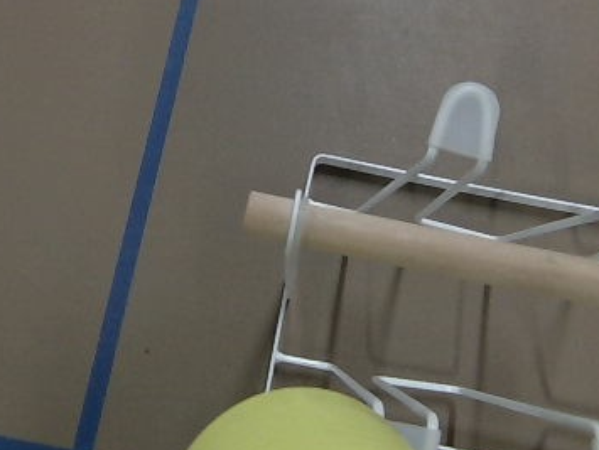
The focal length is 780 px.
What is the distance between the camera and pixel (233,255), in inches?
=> 15.9
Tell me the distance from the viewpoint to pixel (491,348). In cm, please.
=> 39.4
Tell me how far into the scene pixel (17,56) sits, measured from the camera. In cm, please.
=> 42.5
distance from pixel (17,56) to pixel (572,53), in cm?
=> 30.7
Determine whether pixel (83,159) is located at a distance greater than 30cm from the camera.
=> yep
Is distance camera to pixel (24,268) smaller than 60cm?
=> yep
